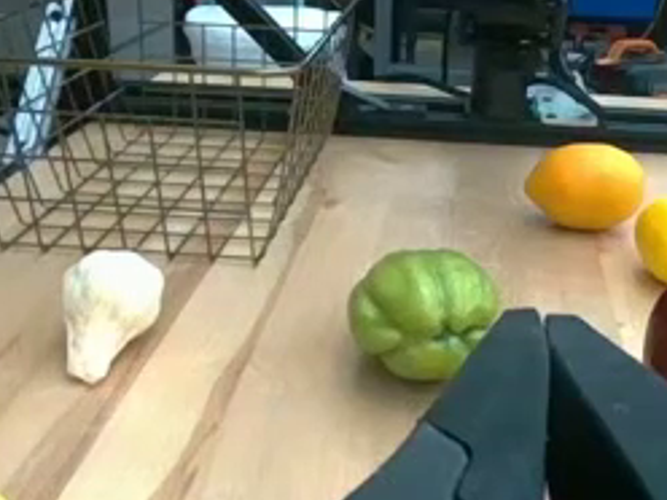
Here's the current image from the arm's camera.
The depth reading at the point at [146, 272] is 45.5 centimeters.
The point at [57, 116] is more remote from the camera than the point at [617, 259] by 15.2 centimeters.
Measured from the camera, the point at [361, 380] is 42.2 centimeters away.
